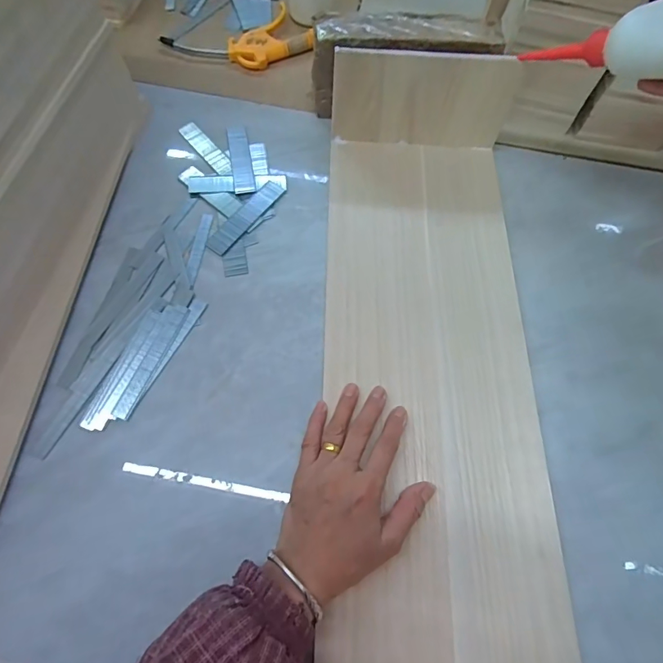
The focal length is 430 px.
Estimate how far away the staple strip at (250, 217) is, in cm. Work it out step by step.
Edge pixels: (212, 250), (279, 183)
True size ≈ 10.5 cm
Apparent size = √((279 − 212)² + (250 − 183)²) = 95 px
Distance = focal length × true size / apparent size = 430 × 10.5 / 95 = 47.5 cm
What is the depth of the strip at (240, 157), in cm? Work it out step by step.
Edge pixels: (237, 127), (246, 194)
True size ≈ 7.9 cm
Apparent size = √((246 − 237)² + (194 − 127)²) = 68 px
Distance = focal length × true size / apparent size = 430 × 7.9 / 68 = 50.0 cm
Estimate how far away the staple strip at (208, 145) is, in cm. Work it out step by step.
Edge pixels: (185, 125), (231, 174)
True size ≈ 8.0 cm
Apparent size = √((231 − 185)² + (174 − 125)²) = 67 px
Distance = focal length × true size / apparent size = 430 × 8.0 / 67 = 51.3 cm
